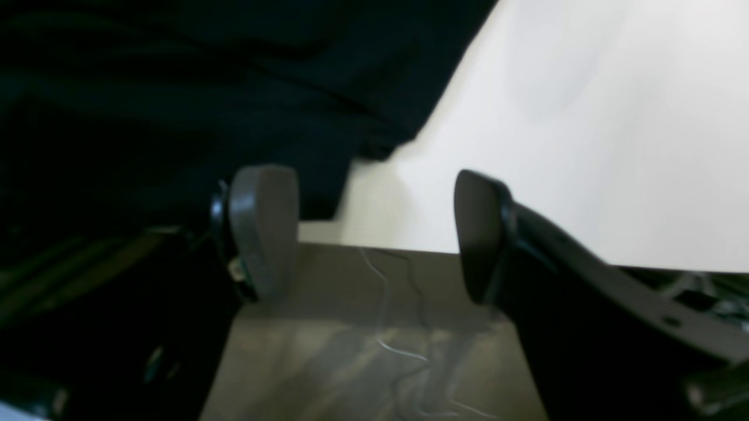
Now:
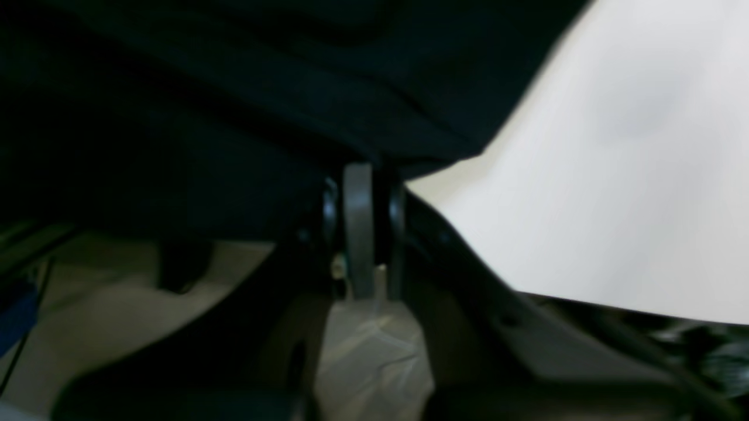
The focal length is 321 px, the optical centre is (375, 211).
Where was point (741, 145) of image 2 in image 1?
[661, 105]
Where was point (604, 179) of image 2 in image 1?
[550, 146]
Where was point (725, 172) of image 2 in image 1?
[652, 130]
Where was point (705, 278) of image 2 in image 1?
[656, 224]
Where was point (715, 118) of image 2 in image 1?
[633, 85]
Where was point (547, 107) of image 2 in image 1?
[491, 90]
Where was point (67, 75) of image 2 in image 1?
[98, 102]
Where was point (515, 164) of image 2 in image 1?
[473, 141]
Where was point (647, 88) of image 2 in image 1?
[571, 66]
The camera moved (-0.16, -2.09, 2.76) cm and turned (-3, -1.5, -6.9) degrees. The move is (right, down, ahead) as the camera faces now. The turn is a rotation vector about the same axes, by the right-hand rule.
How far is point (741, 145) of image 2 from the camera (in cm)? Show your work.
Match in image 1: (661, 105)
Lens distortion: too large to triangulate
Depth by eye: about 17.8 cm
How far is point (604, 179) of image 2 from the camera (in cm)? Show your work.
Match in image 1: (550, 146)
Lens distortion: small
Without the rotation = (550, 146) rotated by (3, 1.5, 6.9) degrees = (571, 150)
Parallax in x = 571 - 604 = -33 px
Pixels from centre = 571 - 375 = 196 px
Depth = (focal length * move right - pixels from centre * move ahead) / parallax = (321 * (-0.16) - 196 * 2.76) / (-33) = (-51.36 - 540.96) / (-33) = -592.32 / (-33) = 17.9 cm
